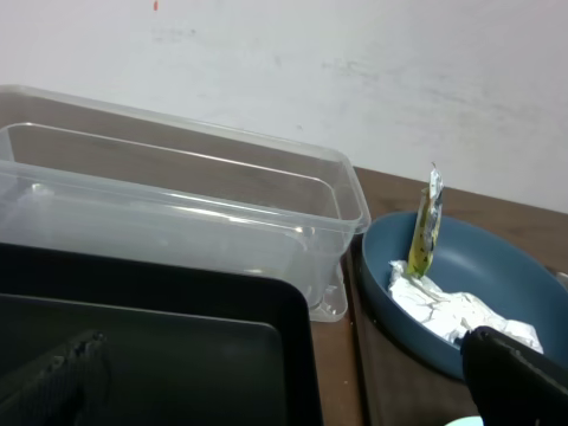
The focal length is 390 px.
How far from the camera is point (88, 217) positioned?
0.891 feet

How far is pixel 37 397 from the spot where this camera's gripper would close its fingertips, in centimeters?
5.1

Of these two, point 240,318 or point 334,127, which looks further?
point 334,127

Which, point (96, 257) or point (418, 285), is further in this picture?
point (418, 285)

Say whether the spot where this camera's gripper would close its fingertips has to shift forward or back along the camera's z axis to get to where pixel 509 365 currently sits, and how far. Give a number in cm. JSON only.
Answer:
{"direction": "back", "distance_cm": 2.0}

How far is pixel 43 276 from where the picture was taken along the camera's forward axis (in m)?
0.276

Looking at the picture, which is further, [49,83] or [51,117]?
[49,83]

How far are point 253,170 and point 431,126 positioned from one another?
326 mm

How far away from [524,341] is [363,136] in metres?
0.363

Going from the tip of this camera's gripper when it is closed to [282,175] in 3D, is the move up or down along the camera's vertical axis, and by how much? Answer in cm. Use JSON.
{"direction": "up", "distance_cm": 7.2}

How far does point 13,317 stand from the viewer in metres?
0.266

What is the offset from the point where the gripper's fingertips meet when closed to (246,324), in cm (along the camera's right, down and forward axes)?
(-2.9, 5.5, 21.0)

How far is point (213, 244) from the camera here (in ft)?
0.941

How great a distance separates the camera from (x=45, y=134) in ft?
1.176

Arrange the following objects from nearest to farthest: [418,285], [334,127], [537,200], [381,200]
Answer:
1. [418,285]
2. [381,200]
3. [334,127]
4. [537,200]

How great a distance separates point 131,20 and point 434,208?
466 mm

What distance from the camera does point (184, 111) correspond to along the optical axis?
0.586m

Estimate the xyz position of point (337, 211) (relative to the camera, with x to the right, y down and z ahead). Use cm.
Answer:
(4.8, -0.1, 34.1)

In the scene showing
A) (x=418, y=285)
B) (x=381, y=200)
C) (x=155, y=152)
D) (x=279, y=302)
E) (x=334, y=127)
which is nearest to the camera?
(x=279, y=302)

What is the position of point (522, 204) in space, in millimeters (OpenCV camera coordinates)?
(396, -15, 634)

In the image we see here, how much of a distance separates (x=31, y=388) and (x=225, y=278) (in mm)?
219

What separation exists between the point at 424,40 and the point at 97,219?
0.470m

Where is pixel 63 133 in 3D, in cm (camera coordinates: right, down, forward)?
(-20.8, -7.5, 36.0)

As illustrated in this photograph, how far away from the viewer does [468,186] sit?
0.623 m

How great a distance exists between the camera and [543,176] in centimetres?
60.7

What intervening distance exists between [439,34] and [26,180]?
1.669 ft

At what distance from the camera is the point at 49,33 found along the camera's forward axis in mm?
539
